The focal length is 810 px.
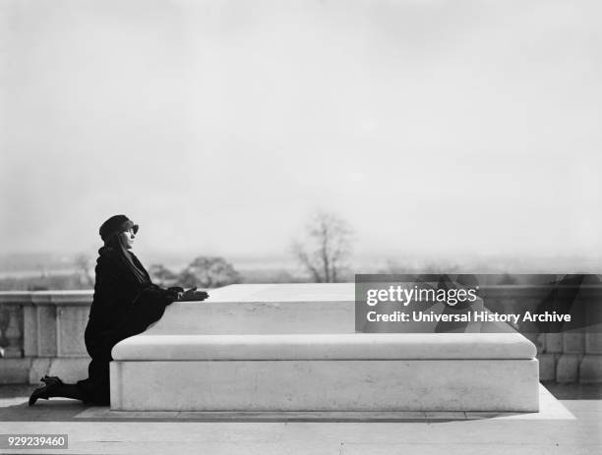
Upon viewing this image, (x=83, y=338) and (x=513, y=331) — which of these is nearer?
(x=513, y=331)

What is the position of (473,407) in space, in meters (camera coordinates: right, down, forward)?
(1.38, 1.44, 6.46)

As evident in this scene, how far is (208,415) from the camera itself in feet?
21.4

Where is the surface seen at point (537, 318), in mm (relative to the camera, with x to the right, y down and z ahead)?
(2631, 1018, 8969)

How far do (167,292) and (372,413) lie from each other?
2.06 metres

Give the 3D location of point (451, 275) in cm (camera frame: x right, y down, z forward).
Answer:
(144, 46, 772)

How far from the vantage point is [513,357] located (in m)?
6.41

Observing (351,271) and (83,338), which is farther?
(351,271)

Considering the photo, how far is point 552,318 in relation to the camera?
909 cm

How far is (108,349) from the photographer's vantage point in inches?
280

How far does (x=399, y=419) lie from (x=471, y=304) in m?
1.54

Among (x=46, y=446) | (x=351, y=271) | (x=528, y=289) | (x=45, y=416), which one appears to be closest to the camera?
(x=46, y=446)

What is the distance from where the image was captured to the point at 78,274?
45.8 feet

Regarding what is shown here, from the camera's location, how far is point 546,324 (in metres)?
8.90

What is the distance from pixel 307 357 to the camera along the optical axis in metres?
6.52

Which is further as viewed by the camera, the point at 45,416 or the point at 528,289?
the point at 528,289

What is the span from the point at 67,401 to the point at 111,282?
1179mm

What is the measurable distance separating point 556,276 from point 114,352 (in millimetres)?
4760

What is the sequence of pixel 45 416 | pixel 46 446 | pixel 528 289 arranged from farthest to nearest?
pixel 528 289, pixel 45 416, pixel 46 446

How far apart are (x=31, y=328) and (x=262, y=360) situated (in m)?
3.45

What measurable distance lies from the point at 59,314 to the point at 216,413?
298cm

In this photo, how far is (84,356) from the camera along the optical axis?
8.79m

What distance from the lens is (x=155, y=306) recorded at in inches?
277
